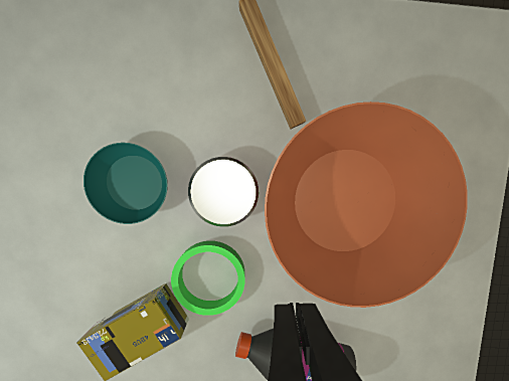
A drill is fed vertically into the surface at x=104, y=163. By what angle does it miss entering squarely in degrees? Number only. 59
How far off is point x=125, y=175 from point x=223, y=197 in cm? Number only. 13.1
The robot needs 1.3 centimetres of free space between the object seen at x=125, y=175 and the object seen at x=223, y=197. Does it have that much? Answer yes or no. yes
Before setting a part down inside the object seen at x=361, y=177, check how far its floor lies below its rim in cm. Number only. 7.4
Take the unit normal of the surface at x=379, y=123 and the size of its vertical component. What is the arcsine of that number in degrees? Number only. 29
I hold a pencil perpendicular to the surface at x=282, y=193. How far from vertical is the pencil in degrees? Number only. 59
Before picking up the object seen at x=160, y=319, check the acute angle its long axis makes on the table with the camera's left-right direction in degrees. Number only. 30
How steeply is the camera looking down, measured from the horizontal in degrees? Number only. 86
